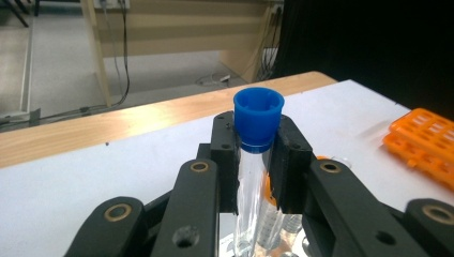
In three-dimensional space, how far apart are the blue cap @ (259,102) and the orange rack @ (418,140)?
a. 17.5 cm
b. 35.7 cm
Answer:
b
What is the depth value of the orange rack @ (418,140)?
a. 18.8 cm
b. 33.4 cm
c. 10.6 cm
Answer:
b
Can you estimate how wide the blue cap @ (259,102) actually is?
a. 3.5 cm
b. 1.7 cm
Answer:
b
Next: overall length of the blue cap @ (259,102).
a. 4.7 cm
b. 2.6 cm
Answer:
b
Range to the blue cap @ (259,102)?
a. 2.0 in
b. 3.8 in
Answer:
b
